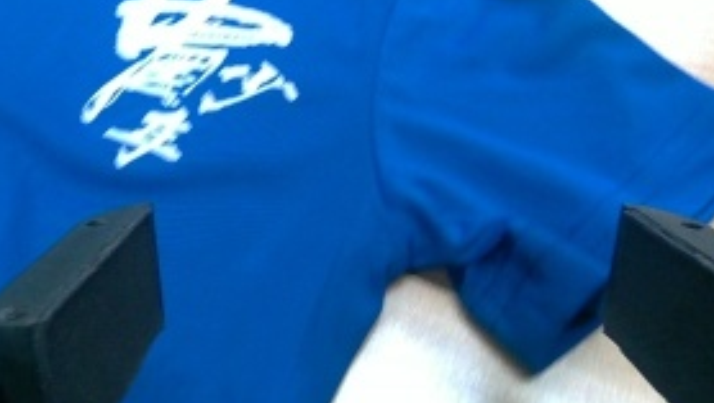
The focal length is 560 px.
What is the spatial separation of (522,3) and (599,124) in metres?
0.055

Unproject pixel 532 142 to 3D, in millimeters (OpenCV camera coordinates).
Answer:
(52, -18, 168)

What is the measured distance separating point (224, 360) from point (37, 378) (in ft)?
0.232

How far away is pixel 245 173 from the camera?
6.29 inches

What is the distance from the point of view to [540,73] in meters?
0.183

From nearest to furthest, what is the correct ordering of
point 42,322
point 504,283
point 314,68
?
point 42,322
point 504,283
point 314,68

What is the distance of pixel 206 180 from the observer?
0.518 feet

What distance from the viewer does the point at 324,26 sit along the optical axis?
194 mm

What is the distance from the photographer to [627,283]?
0.302 feet

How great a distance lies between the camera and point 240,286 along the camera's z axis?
141 mm

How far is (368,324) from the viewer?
0.138m

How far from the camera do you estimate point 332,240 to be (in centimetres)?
14.9

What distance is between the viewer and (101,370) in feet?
0.252

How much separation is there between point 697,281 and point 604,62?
122 millimetres

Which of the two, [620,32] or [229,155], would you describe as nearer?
[229,155]

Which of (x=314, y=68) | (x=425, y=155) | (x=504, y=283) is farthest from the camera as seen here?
(x=314, y=68)

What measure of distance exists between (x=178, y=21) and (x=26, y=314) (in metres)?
0.153

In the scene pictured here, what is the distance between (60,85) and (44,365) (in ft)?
0.460

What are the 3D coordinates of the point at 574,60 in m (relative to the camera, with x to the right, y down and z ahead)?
(0.070, -0.046, 0.184)

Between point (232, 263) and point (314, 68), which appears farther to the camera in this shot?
point (314, 68)

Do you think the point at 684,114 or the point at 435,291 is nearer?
the point at 435,291

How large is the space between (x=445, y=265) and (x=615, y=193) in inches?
2.12

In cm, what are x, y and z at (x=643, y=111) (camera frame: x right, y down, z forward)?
(8.7, -2.7, 17.4)
